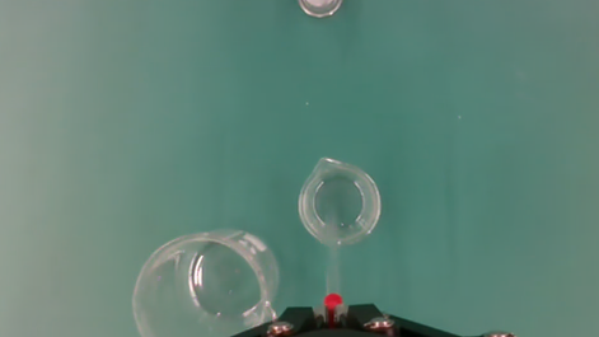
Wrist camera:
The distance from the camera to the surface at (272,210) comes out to 48.8 centimeters.
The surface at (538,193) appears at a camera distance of 47.2 centimeters.
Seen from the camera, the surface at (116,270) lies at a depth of 49.6 centimeters.
